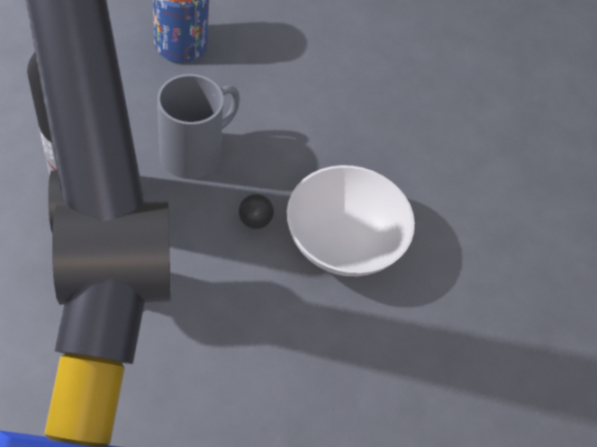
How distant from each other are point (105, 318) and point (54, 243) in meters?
0.057

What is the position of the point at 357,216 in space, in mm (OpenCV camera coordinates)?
(74, -9, 1092)

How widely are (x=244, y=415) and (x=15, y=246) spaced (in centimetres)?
33.7

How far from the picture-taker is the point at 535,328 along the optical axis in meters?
1.038

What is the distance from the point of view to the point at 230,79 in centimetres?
120.0

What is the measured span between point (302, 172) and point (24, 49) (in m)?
0.422

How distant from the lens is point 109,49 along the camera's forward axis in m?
0.566

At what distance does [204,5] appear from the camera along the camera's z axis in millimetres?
1139

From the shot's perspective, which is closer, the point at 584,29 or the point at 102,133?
the point at 102,133

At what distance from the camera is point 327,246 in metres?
1.064

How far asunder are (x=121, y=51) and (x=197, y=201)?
271 mm

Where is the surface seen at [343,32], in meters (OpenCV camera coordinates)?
(0.065, -0.276, 1.272)

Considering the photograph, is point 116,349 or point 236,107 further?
point 236,107

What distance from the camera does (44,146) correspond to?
3.094ft

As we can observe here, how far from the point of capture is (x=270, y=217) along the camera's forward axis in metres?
1.051

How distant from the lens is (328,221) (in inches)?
42.69
